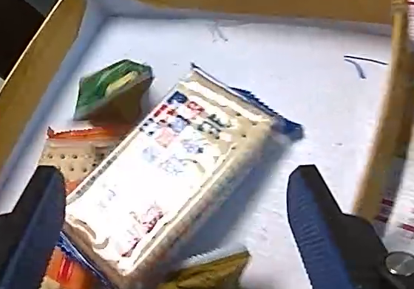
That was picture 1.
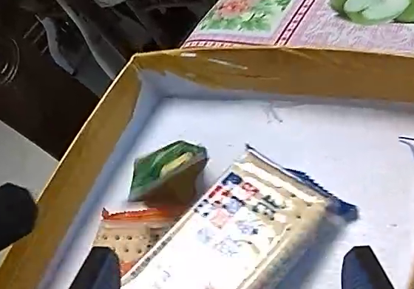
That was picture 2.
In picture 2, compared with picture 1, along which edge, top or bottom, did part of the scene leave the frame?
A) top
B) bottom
B
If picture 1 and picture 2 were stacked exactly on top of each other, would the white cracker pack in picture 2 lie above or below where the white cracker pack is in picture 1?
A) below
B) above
A
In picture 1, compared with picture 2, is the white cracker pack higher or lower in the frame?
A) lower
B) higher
B
